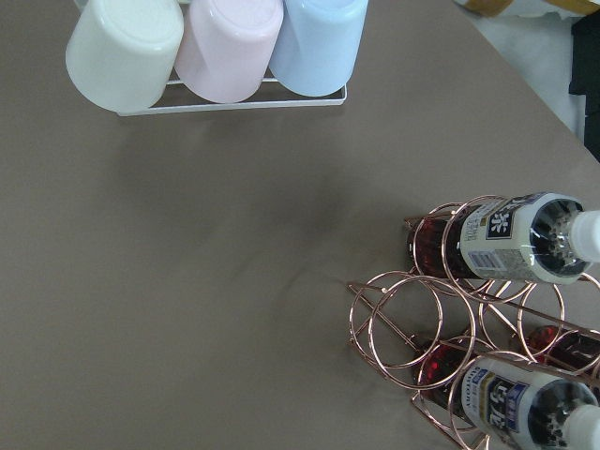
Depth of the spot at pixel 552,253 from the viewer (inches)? approximately 11.3 in
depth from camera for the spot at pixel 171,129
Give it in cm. approximately 43.1 cm
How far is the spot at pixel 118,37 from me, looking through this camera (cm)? approximately 26.7 cm
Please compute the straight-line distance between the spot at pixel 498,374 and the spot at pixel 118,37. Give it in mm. approximately 357 mm
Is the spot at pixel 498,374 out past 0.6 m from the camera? nope
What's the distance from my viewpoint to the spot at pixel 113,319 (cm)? approximately 41.3 cm
